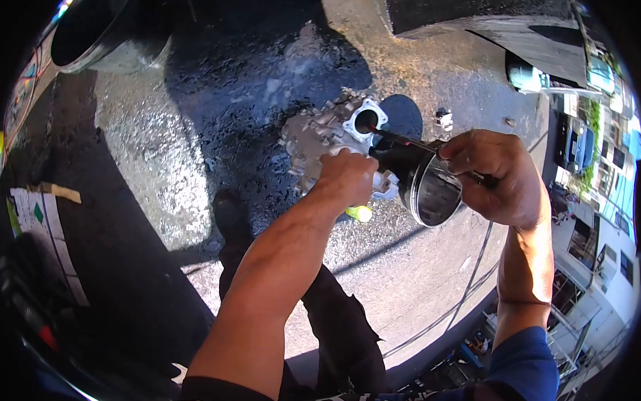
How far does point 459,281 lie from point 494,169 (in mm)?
2605

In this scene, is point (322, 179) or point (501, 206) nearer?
point (501, 206)

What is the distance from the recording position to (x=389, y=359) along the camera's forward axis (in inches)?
94.10

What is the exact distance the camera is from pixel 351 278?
3.928ft

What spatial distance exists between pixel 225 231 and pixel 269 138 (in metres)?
0.403

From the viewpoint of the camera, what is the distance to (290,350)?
4.434 ft

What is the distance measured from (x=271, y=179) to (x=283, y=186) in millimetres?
57

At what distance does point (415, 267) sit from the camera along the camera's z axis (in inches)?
55.78

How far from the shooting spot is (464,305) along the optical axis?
110.13 inches

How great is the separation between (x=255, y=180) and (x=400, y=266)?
1104 millimetres

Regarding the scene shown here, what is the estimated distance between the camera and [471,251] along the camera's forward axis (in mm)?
1796

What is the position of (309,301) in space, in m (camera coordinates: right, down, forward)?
(-0.036, 0.316, 0.625)

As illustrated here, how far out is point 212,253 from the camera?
808 millimetres

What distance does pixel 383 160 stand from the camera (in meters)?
0.833

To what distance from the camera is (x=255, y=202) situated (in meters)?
0.801

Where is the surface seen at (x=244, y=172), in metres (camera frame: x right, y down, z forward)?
(-0.272, -0.103, 0.739)

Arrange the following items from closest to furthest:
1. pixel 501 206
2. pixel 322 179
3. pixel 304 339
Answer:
pixel 501 206
pixel 322 179
pixel 304 339

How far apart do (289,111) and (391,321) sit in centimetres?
189.4

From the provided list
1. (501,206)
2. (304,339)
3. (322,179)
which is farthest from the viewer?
(304,339)

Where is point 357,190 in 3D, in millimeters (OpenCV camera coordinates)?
(57, -16, 329)

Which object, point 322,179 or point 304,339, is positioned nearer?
point 322,179

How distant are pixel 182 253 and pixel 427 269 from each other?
5.440 ft
